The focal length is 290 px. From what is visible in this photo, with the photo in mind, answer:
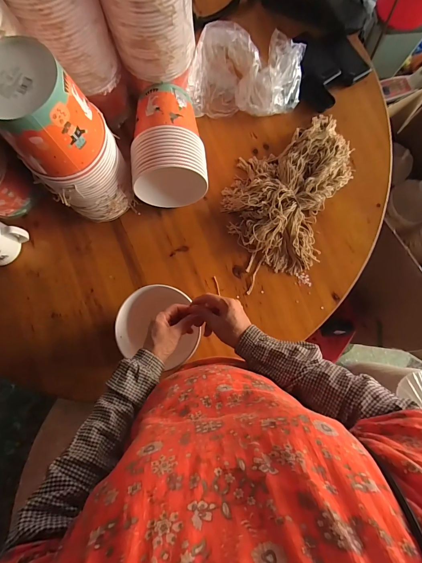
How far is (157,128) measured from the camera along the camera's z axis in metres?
0.586

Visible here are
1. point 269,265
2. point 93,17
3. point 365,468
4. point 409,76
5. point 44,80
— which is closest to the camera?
point 365,468

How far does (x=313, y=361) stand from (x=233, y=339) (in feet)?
0.404

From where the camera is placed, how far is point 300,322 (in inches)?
27.49

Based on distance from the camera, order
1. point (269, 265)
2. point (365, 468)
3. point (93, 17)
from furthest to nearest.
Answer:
1. point (269, 265)
2. point (93, 17)
3. point (365, 468)

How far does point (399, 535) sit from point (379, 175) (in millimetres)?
770

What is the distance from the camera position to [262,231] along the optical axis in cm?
69.6

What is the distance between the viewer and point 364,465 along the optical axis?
0.231 meters

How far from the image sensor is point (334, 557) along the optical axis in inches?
6.96

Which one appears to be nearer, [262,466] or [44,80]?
[262,466]

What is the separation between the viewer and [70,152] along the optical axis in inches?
18.82

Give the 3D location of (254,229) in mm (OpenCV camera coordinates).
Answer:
(106, -126, 699)

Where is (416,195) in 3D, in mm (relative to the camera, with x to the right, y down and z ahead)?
(716, -300, 1004)

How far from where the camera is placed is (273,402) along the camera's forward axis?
1.005 ft

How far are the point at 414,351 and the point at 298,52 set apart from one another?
93.0 centimetres

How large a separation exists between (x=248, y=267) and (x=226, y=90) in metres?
0.480

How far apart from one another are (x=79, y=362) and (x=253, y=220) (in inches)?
20.96

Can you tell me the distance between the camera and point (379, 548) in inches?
6.97

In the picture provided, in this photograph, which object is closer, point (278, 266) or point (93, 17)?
point (93, 17)

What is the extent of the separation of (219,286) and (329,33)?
0.700m

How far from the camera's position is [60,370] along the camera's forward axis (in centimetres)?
66.6

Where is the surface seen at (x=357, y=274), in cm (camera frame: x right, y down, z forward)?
(36.0, -1.6, 71.1)

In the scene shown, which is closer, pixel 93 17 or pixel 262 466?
pixel 262 466
